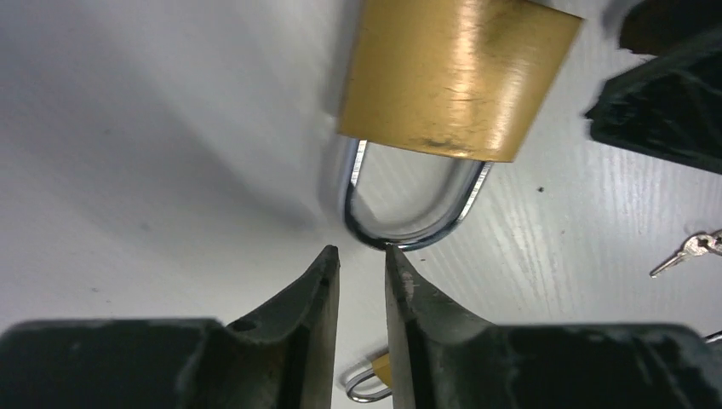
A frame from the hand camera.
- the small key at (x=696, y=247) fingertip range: 0.191 m
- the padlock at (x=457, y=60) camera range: 0.103 m
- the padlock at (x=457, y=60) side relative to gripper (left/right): Right
